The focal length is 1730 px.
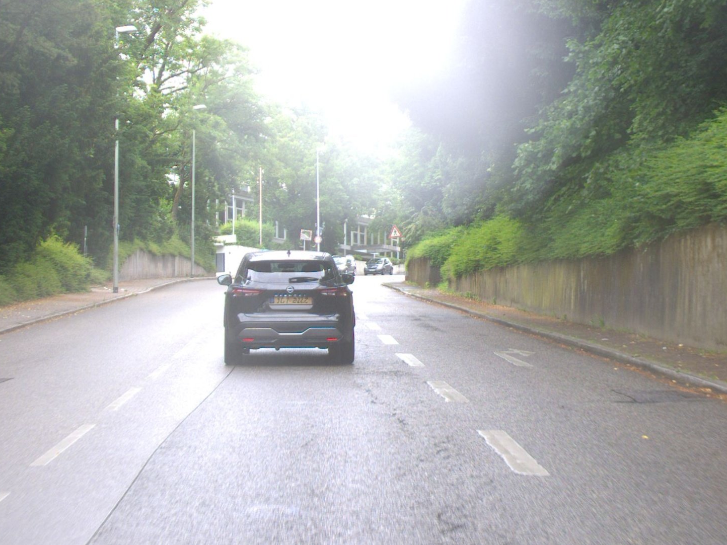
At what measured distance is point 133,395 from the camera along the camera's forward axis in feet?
65.7

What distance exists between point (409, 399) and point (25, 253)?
33.3m

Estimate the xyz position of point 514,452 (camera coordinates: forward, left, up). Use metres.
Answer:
(13.76, -1.20, -1.42)

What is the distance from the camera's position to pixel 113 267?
3119 inches

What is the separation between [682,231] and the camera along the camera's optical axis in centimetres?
2884

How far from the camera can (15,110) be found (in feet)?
161

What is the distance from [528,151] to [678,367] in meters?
19.1

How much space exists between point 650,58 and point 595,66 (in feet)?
9.19

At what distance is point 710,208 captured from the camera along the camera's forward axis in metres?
25.5

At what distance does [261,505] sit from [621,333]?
22336mm

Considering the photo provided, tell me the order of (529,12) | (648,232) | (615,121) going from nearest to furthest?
(648,232) < (615,121) < (529,12)

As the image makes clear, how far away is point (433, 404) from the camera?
1819 centimetres

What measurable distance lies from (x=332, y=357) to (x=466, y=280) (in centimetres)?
4297

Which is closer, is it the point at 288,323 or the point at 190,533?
the point at 190,533

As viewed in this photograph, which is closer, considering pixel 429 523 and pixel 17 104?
pixel 429 523

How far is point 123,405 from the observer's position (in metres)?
18.4

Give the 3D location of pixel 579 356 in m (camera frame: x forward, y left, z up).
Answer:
(28.11, -3.51, -1.35)

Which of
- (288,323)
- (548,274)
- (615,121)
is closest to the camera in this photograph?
(288,323)

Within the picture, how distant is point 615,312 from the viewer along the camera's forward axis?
3420 centimetres

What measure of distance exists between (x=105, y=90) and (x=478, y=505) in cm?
4172

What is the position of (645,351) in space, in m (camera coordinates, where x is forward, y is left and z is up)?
(27.21, -4.42, -1.22)

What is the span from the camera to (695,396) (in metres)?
19.9

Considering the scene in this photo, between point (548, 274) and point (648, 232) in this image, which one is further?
point (548, 274)
